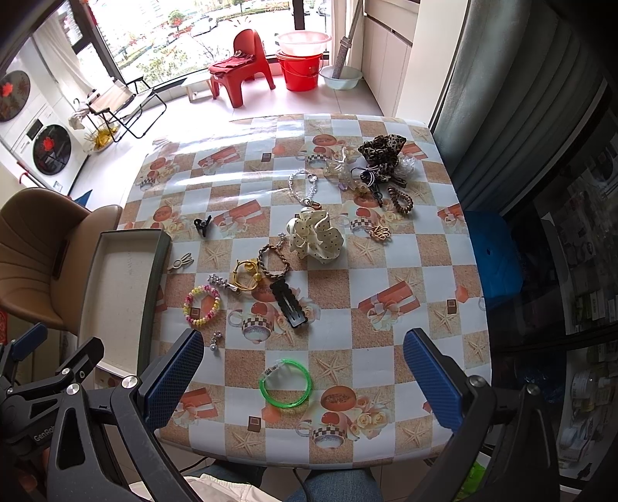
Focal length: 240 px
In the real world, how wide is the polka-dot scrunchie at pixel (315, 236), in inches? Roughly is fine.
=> 3 in
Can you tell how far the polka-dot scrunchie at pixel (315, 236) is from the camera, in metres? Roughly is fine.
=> 0.37 m
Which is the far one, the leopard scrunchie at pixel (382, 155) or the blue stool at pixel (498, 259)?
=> The blue stool
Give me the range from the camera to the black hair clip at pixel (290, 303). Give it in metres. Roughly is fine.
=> 0.36 m
